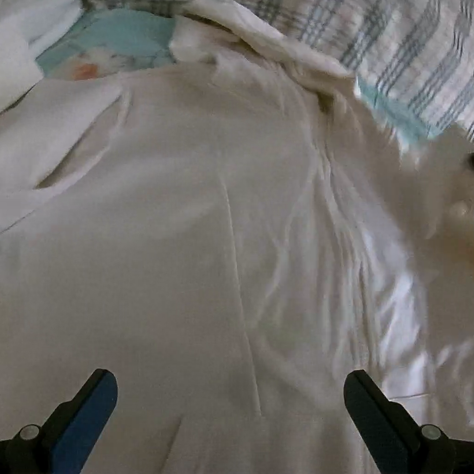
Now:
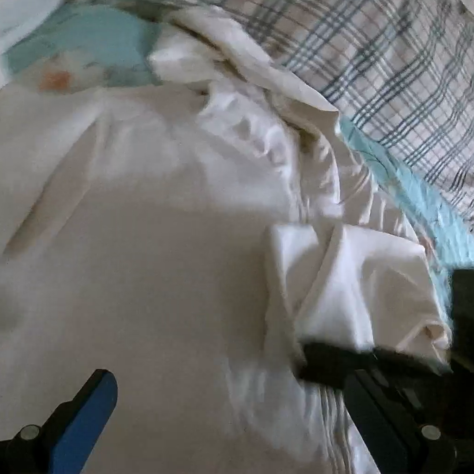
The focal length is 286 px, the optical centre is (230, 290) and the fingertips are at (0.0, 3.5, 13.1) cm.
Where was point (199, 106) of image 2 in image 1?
[210, 74]
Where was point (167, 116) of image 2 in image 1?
[184, 89]
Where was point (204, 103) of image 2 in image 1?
[213, 70]
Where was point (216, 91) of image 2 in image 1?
[222, 57]
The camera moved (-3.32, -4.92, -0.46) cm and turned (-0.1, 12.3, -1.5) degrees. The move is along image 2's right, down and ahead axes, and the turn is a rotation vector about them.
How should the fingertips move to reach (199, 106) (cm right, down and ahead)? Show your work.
Same point in image 1: (210, 74)
Lens distortion: significant, but it mostly cancels in the depth
Without the rotation = (210, 74) rotated by (0.1, -12.3, 1.5) degrees = (152, 64)
Shift in x = 152 - 199 = -47 px
Pixels from centre = 152 - 230 = -78 px
Depth = (focal length · move right - pixels from centre · move ahead) / shift = (286 · (-3.32) - (-78) · (-0.46)) / (-47) = (-949.52 - 35.88) / (-47) = -985.4 / (-47) = 21.0 cm
Right of the camera ≈ -2.7 cm
Down from the camera ≈ -15.9 cm
Offset = (right, down, depth) - fingertips = (-2.7, -15.9, 21.0) - (0.0, 3.5, 13.1) = (-2.7, -19.4, 7.9) cm
Would the fingertips close on that exact spot? no
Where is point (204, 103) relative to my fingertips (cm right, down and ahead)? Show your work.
Same point in image 1: (213, 70)
Lens distortion: significant, but it mostly cancels in the depth
Without the rotation = (213, 70) rotated by (0.1, -12.3, 1.5) degrees = (156, 60)
Shift in x = 156 - 204 = -48 px
Pixels from centre = 156 - 230 = -74 px
Depth = (focal length · move right - pixels from centre · move ahead) / shift = (286 · (-3.32) - (-74) · (-0.46)) / (-48) = (-949.52 - 34.04) / (-48) = -983.56 / (-48) = 20.5 cm
Right of the camera ≈ -2.2 cm
Down from the camera ≈ -15.8 cm
Offset = (right, down, depth) - fingertips = (-2.2, -15.8, 20.5) - (0.0, 3.5, 13.1) = (-2.2, -19.3, 7.4) cm
Would the fingertips close on that exact spot? no
